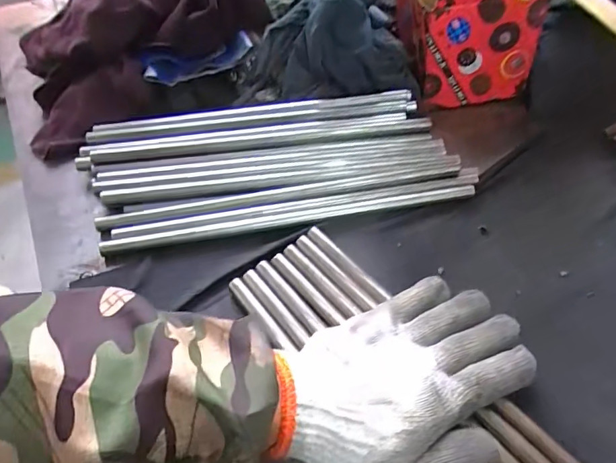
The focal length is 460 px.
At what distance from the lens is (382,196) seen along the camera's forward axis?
0.450 meters

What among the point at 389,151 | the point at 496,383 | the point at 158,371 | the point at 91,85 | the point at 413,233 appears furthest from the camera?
the point at 91,85

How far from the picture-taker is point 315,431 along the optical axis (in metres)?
0.252

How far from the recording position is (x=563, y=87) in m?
0.551

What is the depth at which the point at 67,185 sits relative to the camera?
19.13 inches

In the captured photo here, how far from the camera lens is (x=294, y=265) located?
0.398 meters

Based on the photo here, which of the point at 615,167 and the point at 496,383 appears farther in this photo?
the point at 615,167

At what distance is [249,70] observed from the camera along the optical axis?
56.6cm

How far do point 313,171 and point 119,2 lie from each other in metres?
0.306

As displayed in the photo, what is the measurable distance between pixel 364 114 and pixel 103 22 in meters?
0.323

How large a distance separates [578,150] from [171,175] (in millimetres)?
423

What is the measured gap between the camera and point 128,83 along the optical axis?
534mm

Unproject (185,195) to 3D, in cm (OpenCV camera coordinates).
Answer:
(-11.9, -3.5, 45.0)

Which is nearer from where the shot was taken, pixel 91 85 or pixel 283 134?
pixel 283 134

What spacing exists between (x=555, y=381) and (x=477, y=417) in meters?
0.068

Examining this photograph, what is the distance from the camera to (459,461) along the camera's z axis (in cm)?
26.6

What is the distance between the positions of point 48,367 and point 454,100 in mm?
502

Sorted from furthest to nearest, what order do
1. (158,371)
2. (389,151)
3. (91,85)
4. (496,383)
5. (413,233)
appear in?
(91,85) → (389,151) → (413,233) → (496,383) → (158,371)

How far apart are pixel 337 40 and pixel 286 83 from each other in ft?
0.242

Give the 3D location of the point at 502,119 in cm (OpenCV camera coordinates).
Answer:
(22.9, -13.2, 54.5)

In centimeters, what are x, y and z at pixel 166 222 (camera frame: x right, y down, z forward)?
(-13.3, -0.8, 43.3)

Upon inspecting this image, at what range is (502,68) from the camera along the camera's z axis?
0.525 m

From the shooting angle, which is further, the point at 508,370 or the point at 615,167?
the point at 615,167
